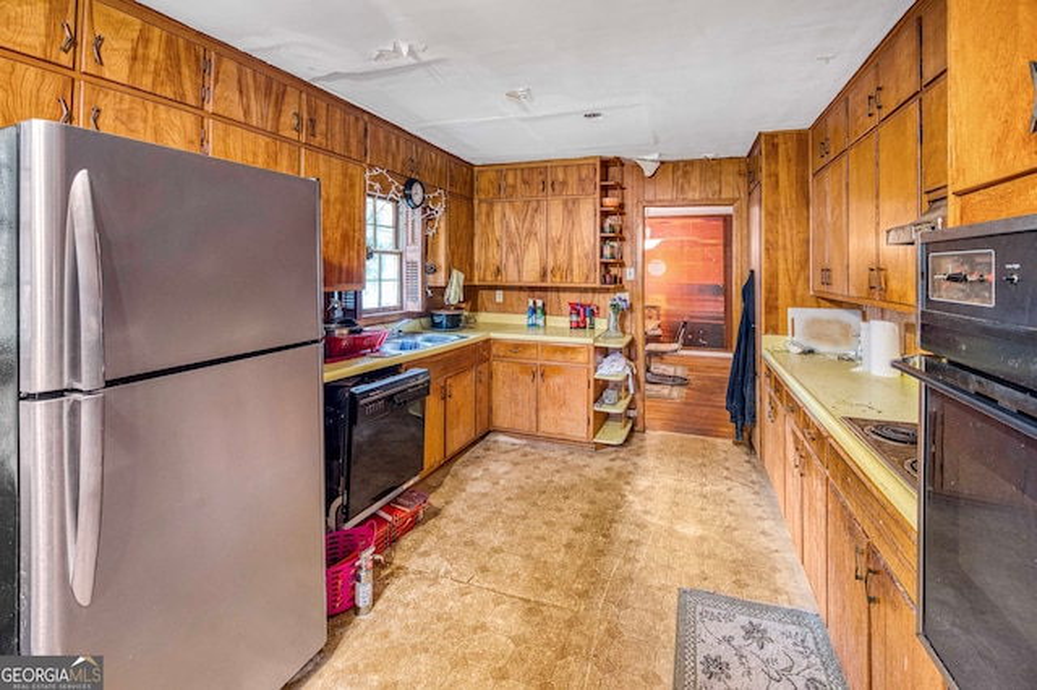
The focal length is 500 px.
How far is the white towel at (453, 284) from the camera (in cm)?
458.6
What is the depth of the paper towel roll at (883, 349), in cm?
257.6
